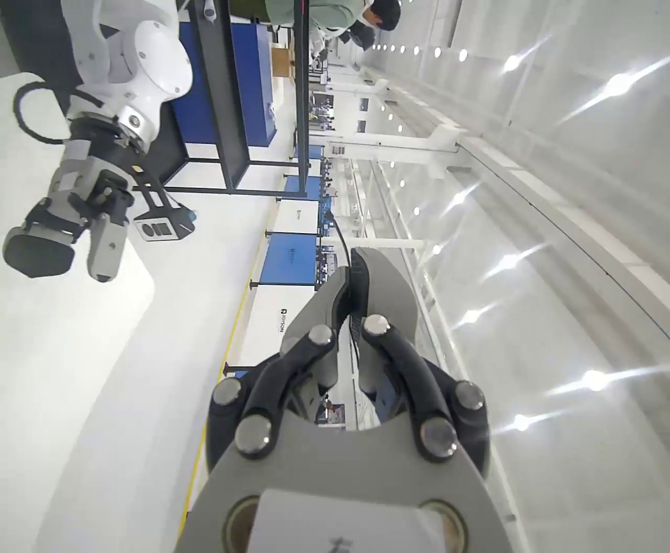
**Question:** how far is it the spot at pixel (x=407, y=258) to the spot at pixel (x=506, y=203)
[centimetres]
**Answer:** 261.7

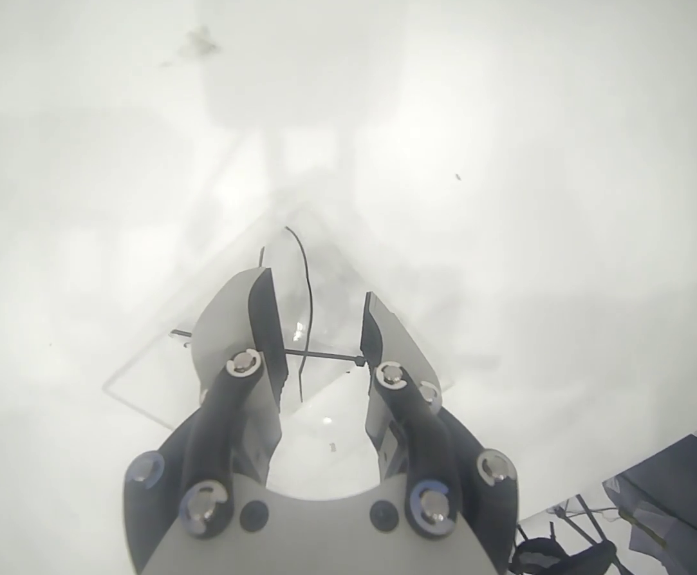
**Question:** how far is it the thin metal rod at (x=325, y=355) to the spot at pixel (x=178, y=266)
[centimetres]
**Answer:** 8.4

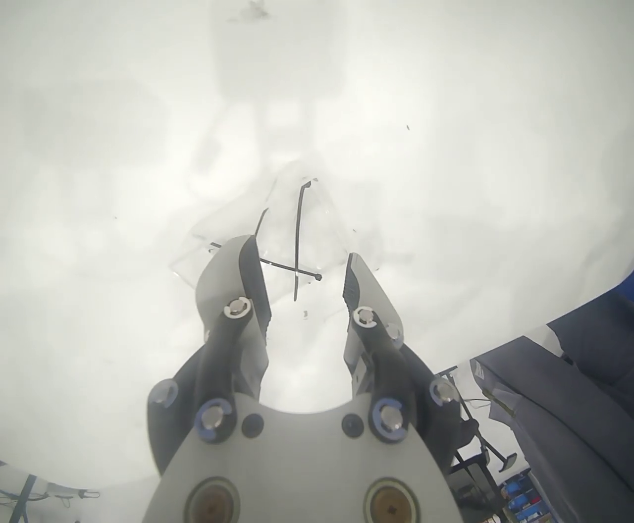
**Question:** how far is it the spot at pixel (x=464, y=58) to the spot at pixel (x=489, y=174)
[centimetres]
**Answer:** 9.0

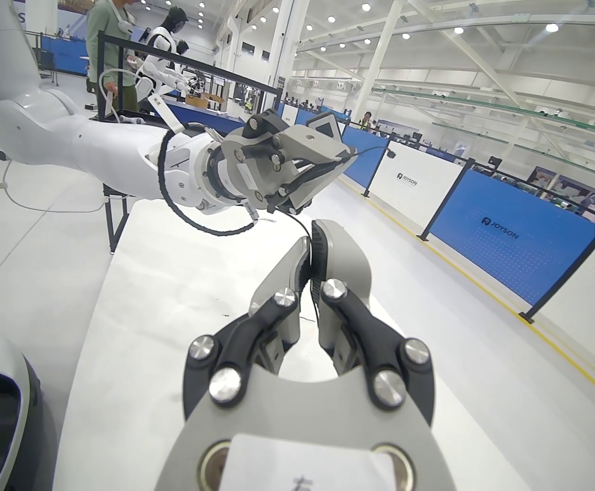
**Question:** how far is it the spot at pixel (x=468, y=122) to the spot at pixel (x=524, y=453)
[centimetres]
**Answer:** 564.9

